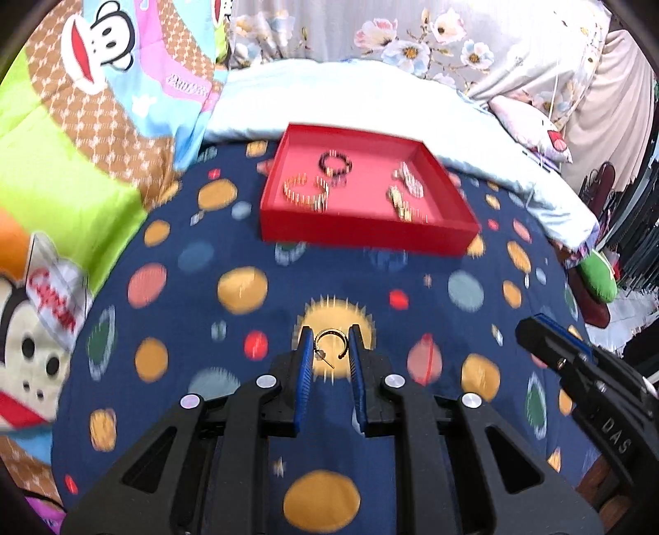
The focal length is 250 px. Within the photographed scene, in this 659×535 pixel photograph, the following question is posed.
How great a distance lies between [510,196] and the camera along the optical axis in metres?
0.444

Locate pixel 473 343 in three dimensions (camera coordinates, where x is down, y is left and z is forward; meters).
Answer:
(0.077, -0.144, 0.216)

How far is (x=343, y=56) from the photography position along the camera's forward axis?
2.780 feet

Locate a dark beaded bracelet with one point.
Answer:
[336,163]

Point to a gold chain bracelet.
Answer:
(307, 191)

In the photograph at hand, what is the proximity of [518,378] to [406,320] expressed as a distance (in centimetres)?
14.9

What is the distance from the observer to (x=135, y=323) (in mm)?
181

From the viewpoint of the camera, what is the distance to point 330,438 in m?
0.155

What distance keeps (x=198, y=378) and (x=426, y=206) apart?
1.143 ft

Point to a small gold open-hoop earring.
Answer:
[330, 338]

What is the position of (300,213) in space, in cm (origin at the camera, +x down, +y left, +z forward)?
(-5.0, 2.8, 23.1)

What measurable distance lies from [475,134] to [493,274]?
569 mm

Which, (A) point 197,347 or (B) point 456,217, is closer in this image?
(A) point 197,347

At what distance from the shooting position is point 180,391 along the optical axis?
15.6 cm

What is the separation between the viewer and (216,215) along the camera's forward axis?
0.280 metres

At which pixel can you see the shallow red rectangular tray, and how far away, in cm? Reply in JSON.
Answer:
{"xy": [363, 237], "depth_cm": 25.9}

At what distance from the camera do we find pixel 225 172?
1.121ft

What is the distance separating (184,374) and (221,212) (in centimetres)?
19.4

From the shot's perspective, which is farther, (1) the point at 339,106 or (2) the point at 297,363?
(1) the point at 339,106

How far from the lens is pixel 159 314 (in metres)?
0.192

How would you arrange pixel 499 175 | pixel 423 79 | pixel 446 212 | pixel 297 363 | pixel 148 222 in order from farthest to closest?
1. pixel 423 79
2. pixel 499 175
3. pixel 446 212
4. pixel 148 222
5. pixel 297 363
